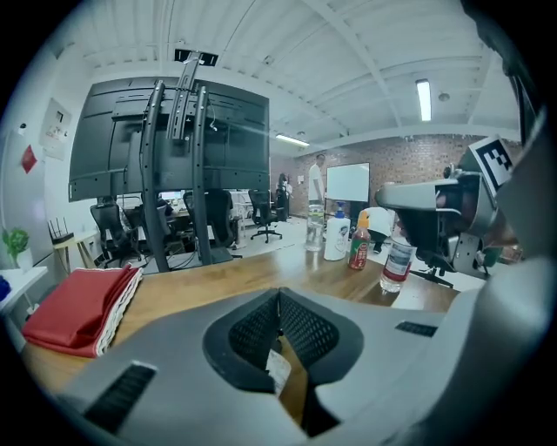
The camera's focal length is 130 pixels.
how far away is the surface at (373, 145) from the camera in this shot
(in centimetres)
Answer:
287.7 centimetres
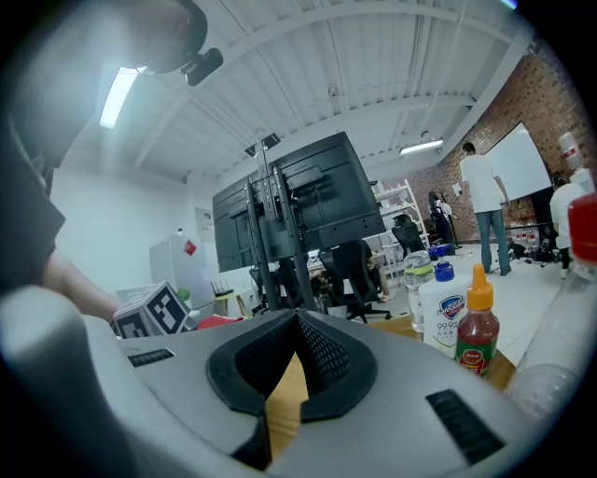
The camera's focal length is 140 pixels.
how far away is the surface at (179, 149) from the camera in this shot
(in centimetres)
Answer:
161.5 centimetres
